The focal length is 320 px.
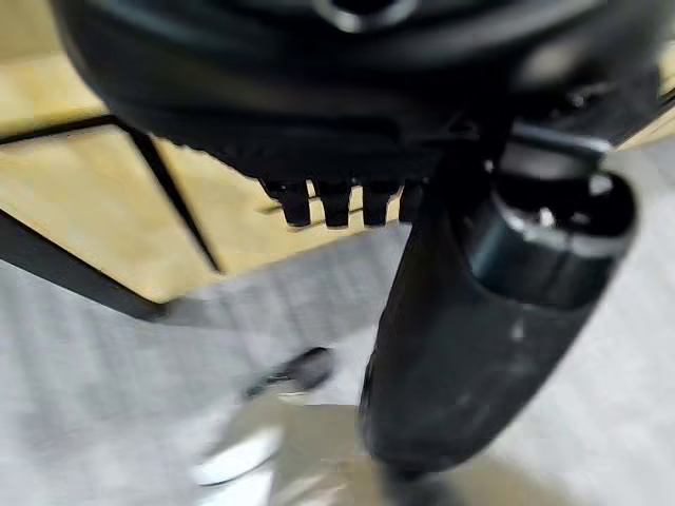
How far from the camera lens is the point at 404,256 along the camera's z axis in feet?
0.217

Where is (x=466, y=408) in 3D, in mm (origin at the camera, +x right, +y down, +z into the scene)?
(24, 30, 68)

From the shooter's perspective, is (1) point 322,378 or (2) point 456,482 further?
(1) point 322,378

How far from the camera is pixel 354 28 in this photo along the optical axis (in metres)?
0.038

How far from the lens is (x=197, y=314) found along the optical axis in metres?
0.615

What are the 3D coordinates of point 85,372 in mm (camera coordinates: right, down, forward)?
(-469, 183, 554)

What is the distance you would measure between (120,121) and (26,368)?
0.591 metres

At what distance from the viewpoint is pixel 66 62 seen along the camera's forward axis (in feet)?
0.512

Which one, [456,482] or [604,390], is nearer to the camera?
[456,482]

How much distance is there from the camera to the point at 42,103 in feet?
0.561

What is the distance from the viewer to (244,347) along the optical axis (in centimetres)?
61.7

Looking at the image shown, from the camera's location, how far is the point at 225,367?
0.601 metres

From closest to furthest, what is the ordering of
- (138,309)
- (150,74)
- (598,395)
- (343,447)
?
1. (150,74)
2. (343,447)
3. (138,309)
4. (598,395)

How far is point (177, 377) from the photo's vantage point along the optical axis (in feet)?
1.905

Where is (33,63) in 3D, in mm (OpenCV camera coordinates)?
(-155, -98, 149)

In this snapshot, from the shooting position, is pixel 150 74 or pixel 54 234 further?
pixel 54 234

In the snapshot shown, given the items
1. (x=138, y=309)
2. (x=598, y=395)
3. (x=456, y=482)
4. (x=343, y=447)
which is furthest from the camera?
(x=598, y=395)

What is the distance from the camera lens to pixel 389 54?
40 millimetres

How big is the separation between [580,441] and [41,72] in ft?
3.143

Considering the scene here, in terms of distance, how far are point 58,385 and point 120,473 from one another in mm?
184

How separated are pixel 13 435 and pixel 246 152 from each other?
0.760m

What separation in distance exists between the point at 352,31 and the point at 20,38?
0.187 m
